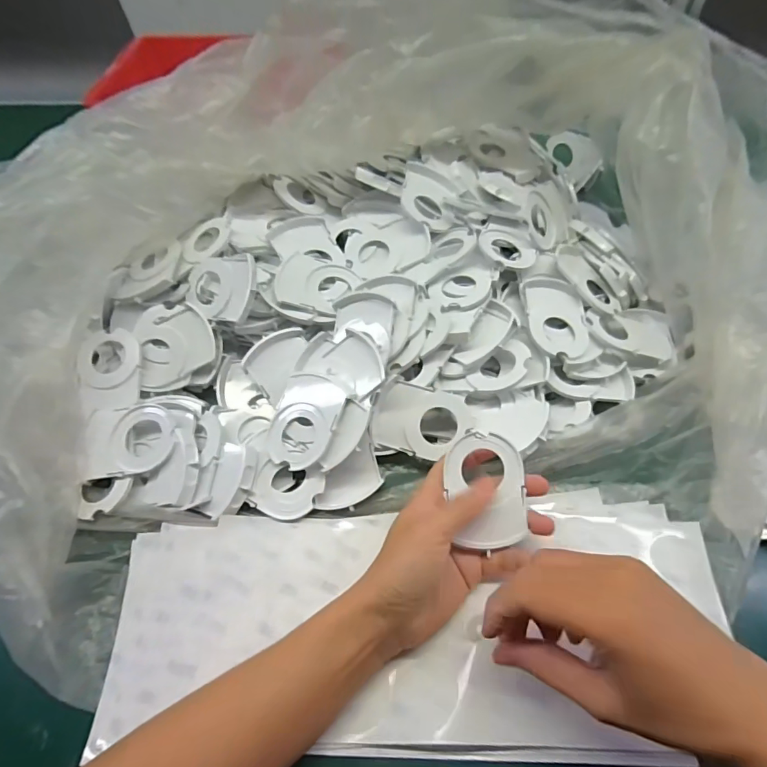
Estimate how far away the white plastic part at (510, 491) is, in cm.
30.1
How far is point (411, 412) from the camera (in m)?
0.351
